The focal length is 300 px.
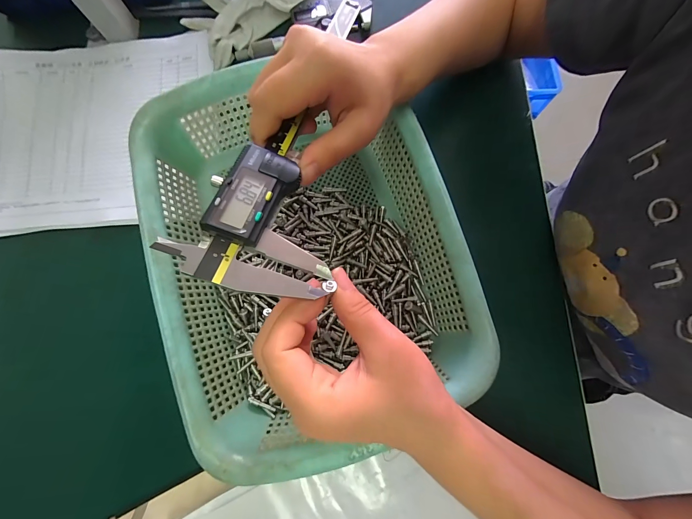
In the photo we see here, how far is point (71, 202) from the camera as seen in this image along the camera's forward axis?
310 millimetres

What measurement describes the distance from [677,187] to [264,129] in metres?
0.25

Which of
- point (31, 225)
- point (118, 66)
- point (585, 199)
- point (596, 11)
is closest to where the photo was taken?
point (596, 11)

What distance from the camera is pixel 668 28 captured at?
0.17m

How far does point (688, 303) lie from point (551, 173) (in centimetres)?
94.2

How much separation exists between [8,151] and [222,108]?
0.27m

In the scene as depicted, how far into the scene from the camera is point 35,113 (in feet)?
1.07

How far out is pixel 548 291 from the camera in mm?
337

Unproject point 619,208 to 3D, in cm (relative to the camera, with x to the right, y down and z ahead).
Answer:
(19.0, -3.5, 20.8)

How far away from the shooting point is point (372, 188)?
1.001ft

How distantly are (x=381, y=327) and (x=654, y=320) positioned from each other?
0.611 feet

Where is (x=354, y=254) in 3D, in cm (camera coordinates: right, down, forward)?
(0.8, -0.5, 28.9)

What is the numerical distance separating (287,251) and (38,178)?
343 millimetres

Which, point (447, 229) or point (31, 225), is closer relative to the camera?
point (447, 229)

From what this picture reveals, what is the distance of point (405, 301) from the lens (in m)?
0.27

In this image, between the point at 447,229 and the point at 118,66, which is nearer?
the point at 447,229

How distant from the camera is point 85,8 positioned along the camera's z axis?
0.30 meters

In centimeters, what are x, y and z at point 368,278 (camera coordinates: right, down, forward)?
(2.1, 1.8, 27.8)

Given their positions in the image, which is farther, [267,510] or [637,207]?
[267,510]

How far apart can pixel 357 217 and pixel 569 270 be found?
0.627 feet

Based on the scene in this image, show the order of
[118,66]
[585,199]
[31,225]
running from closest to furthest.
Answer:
[585,199] → [31,225] → [118,66]

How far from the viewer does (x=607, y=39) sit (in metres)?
0.20

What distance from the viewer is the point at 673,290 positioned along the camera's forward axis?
0.605ft
